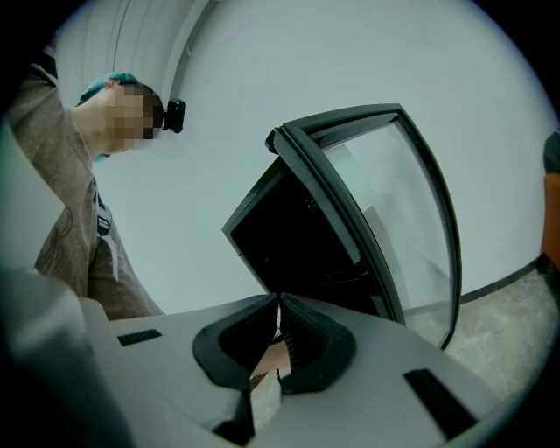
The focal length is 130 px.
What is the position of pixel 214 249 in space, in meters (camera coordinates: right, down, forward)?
(-0.491, 0.185, 0.923)

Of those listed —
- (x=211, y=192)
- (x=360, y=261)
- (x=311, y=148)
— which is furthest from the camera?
(x=211, y=192)

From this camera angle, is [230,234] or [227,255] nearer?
[230,234]

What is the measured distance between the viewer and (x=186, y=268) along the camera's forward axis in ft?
2.50

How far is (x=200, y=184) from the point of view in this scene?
40.89 inches

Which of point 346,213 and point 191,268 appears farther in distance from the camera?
point 191,268

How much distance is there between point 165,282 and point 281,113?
1.16 meters

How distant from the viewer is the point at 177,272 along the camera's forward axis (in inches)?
28.06

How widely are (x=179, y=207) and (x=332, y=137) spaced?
110.2cm

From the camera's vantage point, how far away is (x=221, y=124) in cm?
70.3

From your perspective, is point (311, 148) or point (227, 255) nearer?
point (311, 148)

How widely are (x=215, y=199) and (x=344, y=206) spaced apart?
3.485ft

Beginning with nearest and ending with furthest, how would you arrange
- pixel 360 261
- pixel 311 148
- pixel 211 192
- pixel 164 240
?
1. pixel 311 148
2. pixel 360 261
3. pixel 164 240
4. pixel 211 192

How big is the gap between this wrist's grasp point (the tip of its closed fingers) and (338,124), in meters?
0.21

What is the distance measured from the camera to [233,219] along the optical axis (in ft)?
1.18

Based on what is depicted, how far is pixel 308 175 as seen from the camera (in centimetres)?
14.5

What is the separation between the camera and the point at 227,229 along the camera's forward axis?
40.3 centimetres

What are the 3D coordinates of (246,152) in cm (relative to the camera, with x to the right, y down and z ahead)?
(-19.6, -41.8, 69.3)

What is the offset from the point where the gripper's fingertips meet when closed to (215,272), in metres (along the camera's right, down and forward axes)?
(-0.457, 0.288, 0.759)

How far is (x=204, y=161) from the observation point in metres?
0.92

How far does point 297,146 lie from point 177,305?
1035 mm

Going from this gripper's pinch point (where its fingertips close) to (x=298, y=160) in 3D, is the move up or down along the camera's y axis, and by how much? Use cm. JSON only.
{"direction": "up", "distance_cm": 12.6}

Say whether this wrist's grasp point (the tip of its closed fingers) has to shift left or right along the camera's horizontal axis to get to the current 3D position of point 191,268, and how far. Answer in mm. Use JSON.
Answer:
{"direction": "left", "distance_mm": 600}

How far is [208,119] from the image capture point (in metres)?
0.74

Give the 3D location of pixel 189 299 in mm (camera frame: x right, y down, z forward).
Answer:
(-594, 488, 696)

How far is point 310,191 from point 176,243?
0.99 m

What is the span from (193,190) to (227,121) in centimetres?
61.8
